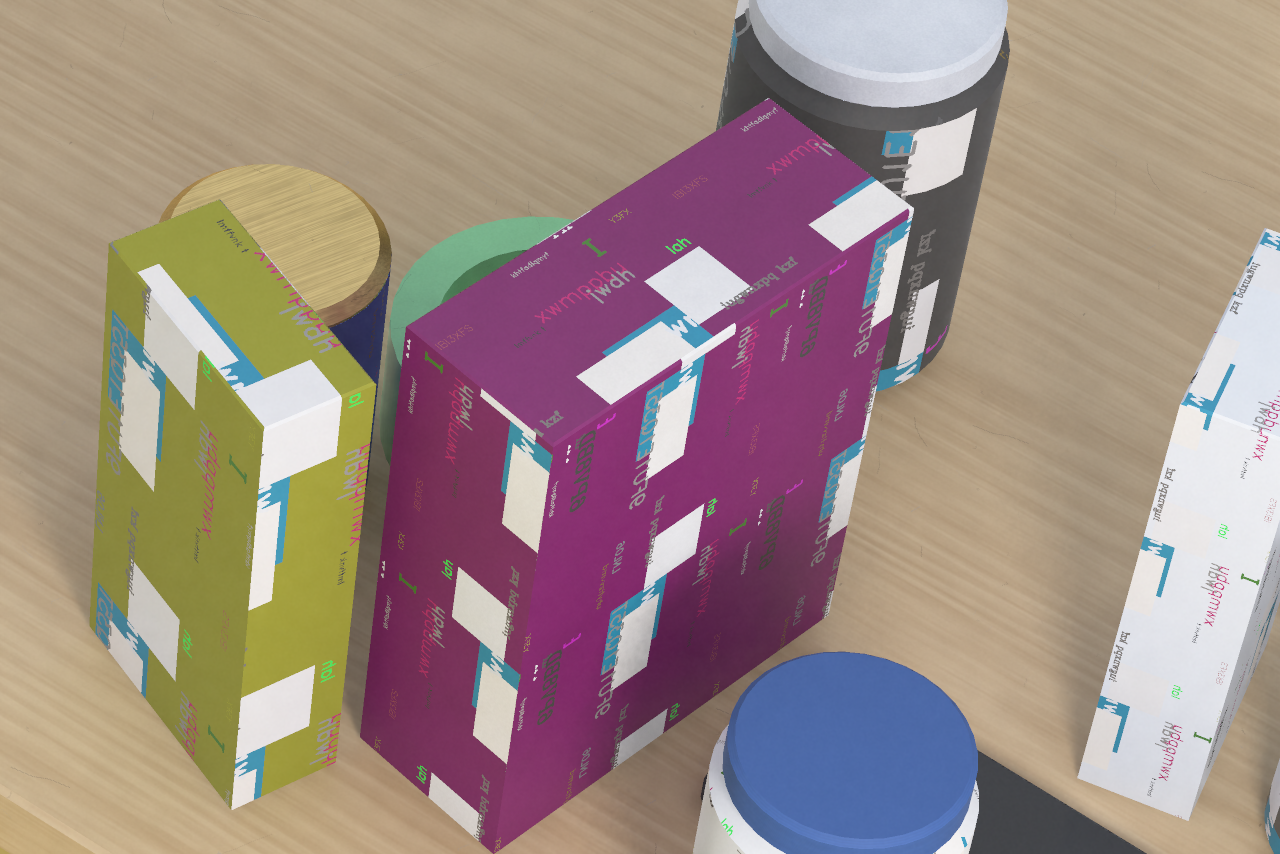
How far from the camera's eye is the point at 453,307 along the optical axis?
1.495m

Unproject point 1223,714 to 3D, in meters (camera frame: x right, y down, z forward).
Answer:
(0.181, 0.089, 1.613)

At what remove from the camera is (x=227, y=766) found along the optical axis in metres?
1.589

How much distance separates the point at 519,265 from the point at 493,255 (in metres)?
0.200

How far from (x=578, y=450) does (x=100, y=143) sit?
37.3cm

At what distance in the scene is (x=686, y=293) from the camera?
4.950ft

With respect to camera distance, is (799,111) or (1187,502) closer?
(1187,502)

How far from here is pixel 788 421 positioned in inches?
61.77

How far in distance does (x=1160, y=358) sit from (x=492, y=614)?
0.341m

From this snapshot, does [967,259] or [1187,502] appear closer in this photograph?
[1187,502]

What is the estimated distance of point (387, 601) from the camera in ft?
5.156

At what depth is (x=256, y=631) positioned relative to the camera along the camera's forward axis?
5.054 ft

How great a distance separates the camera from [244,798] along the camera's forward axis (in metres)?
1.599

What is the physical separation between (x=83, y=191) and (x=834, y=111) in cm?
28.2

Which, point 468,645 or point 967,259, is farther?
point 967,259

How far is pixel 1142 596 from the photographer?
157.9cm

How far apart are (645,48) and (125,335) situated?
0.373m

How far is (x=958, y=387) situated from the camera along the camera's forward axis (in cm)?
175.8

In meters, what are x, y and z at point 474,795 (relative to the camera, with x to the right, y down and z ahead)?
(-0.051, 0.113, 1.590)

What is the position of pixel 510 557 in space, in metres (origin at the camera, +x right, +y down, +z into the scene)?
(-0.038, 0.038, 1.508)

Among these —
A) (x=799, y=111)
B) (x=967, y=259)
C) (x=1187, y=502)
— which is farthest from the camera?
(x=967, y=259)

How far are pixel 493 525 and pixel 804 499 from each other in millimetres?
141

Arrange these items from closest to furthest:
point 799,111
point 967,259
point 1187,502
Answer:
point 1187,502 → point 799,111 → point 967,259
